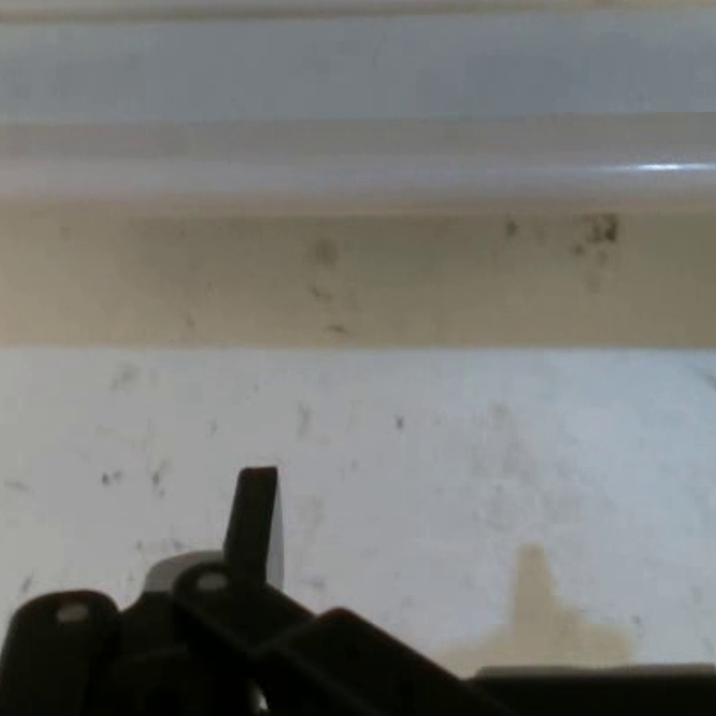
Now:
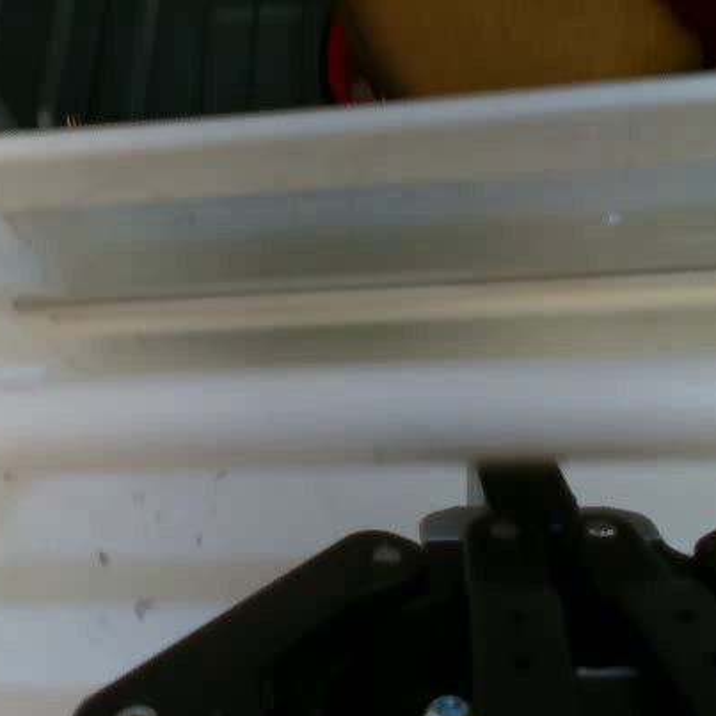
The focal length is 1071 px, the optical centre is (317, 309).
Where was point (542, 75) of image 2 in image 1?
out of view
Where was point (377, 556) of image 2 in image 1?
on the gripper
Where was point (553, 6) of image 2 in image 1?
out of view
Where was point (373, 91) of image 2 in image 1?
out of view
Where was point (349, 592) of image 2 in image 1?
on the gripper
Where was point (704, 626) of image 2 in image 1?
on the gripper
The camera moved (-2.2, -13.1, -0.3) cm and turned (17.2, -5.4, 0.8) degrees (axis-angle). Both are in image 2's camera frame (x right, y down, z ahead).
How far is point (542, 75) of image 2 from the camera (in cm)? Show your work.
Same point in image 1: out of view, so can't triangulate
Depth by eye ≈ 38.9 cm
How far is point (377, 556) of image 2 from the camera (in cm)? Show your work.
Same point in image 1: it moves with the camera, so can't triangulate
Depth by eye ≈ 13.1 cm
